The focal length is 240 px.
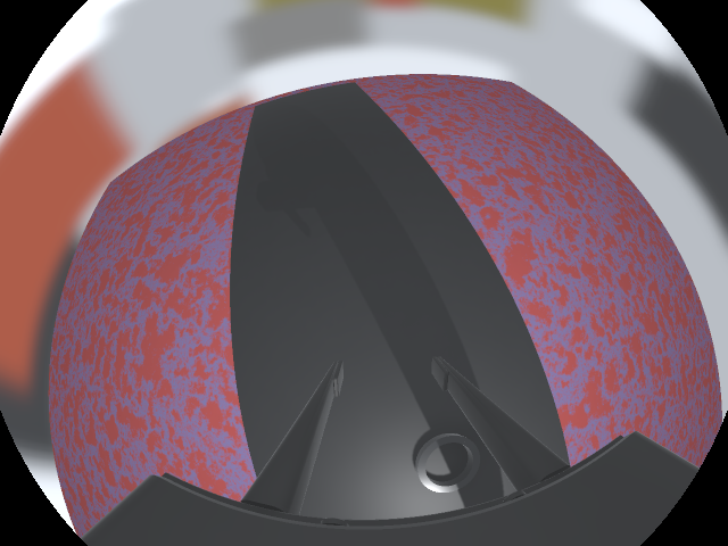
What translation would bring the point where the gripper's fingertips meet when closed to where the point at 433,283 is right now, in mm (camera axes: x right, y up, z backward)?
(117, 34, -307)

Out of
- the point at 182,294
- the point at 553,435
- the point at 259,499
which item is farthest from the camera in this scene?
the point at 182,294

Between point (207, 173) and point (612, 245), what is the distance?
4.137 m

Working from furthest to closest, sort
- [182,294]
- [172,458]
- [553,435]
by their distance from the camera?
1. [182,294]
2. [172,458]
3. [553,435]

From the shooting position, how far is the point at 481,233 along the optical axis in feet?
4.850

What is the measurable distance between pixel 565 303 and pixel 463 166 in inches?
53.80

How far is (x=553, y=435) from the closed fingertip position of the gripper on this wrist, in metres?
0.436

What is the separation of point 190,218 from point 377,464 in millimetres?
2304

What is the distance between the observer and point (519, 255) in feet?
4.535

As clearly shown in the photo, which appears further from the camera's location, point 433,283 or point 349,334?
point 433,283

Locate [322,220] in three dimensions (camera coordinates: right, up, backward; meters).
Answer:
(-0.093, 0.119, -0.530)

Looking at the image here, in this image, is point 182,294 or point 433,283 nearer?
point 433,283

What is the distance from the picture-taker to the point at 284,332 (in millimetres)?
410

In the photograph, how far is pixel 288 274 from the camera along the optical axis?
1.533ft

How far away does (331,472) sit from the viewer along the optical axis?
0.290 metres

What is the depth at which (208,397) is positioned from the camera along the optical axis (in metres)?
1.062

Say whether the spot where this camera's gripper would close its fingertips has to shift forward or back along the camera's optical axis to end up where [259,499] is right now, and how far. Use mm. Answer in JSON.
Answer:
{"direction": "back", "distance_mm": 100}

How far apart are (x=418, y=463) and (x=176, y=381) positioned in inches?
61.42

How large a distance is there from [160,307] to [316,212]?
5.500 ft

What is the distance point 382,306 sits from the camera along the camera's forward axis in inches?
16.71

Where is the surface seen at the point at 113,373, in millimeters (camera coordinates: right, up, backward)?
(-2059, -826, -1082)

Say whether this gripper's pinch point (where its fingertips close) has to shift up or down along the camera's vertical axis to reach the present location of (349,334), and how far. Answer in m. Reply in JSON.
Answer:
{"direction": "down", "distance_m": 0.051}

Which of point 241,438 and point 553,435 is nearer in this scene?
point 553,435

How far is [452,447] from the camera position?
0.978 feet

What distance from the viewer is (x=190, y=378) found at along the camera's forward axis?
3.652ft

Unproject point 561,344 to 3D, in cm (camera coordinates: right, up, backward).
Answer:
(119.1, -42.9, -107.5)

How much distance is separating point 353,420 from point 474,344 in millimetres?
241
